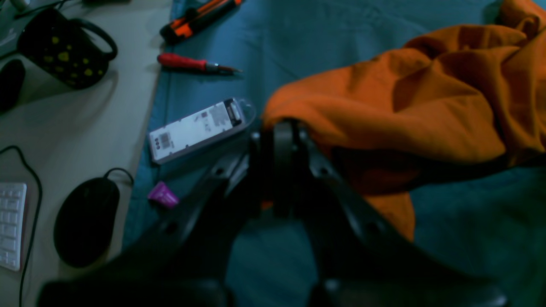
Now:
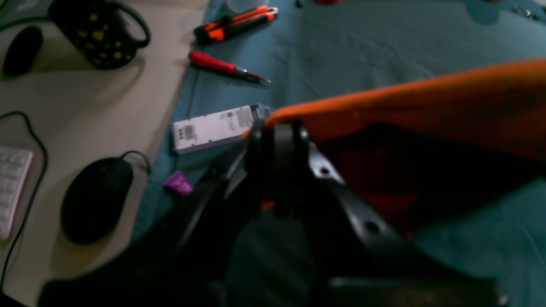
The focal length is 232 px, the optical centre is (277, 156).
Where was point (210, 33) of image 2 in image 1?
[177, 31]
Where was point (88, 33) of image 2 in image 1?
[53, 56]
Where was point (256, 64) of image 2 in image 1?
[227, 55]
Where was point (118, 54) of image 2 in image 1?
[89, 71]
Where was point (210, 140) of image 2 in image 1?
[186, 146]
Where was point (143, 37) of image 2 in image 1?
[110, 49]
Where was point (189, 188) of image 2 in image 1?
[173, 199]
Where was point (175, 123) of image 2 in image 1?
[151, 133]
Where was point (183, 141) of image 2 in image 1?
[161, 151]
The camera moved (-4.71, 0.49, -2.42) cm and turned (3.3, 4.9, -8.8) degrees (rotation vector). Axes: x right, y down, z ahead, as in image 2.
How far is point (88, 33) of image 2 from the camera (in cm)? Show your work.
In image 1: (53, 56)
Lens distortion: small
With the camera's turn undone = (53, 56) rotated by (-3.3, -4.9, 8.8) degrees = (37, 27)
Disparity in x = 37 - 88 = -51 px
Pixels from centre = 37 - 277 = -240 px
Depth = (focal length * move right - pixels from centre * move ahead) / disparity = (232 * (-4.71) - (-240) * (-2.42)) / (-51) = (-1092.72 - 580.8) / (-51) = -1673.52 / (-51) = 32.8 cm
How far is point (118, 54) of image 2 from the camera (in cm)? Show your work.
In image 1: (89, 71)
Lens distortion: small
With the camera's turn undone = (89, 71) rotated by (-3.3, -4.9, 8.8) degrees = (74, 50)
Disparity in x = 74 - 118 = -44 px
Pixels from centre = 74 - 277 = -203 px
Depth = (focal length * move right - pixels from centre * move ahead) / disparity = (232 * (-4.71) - (-203) * (-2.42)) / (-44) = (-1092.72 - 491.26) / (-44) = -1583.98 / (-44) = 36.0 cm
